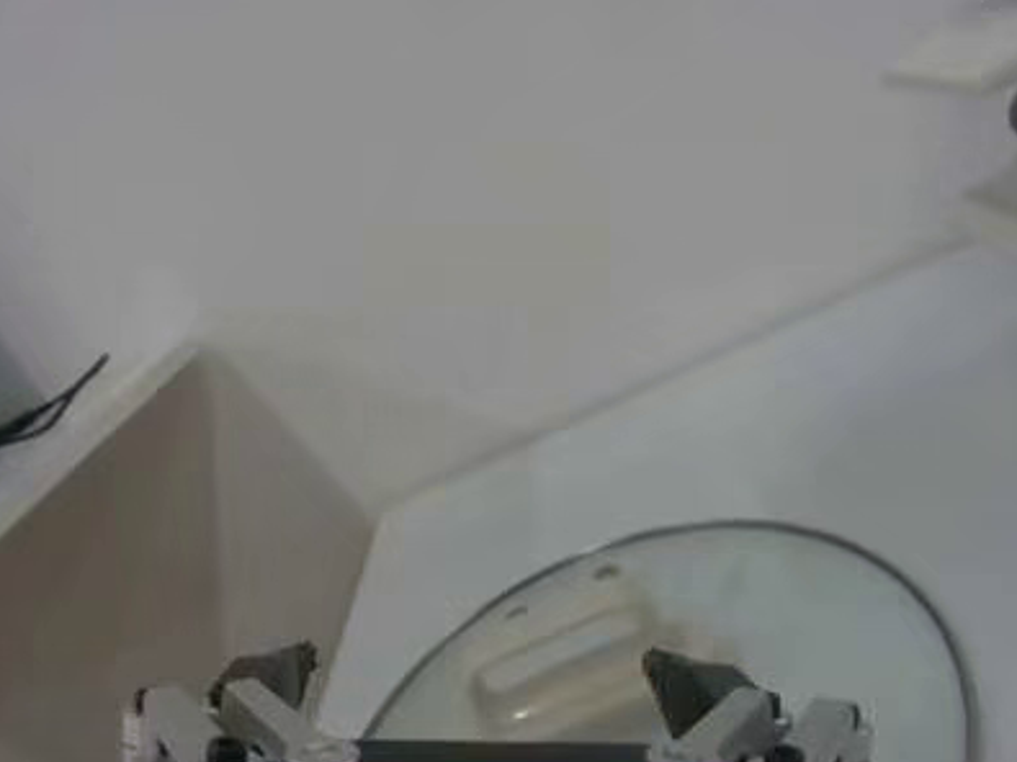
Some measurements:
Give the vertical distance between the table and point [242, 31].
Around 356 millimetres.

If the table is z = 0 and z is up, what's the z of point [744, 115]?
Around 146 millimetres.

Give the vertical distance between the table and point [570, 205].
Around 147 millimetres.

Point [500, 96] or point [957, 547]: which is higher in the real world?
Point [500, 96].

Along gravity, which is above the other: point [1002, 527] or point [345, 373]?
Point [345, 373].

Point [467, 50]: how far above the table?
Around 270 millimetres.

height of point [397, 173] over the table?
Around 225 millimetres.

